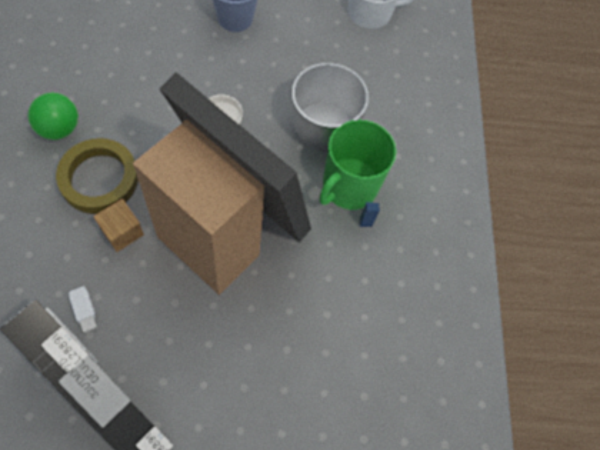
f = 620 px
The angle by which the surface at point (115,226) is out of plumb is 89 degrees.
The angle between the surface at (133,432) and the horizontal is 26 degrees.
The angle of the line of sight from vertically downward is 23 degrees.
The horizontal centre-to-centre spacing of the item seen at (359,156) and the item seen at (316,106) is 0.101 m.
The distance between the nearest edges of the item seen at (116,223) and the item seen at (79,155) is 0.012 m.
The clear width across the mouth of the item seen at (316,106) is 0.102 m.
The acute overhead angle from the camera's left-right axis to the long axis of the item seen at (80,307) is 65 degrees.
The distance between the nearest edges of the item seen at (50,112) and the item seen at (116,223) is 0.139 m.
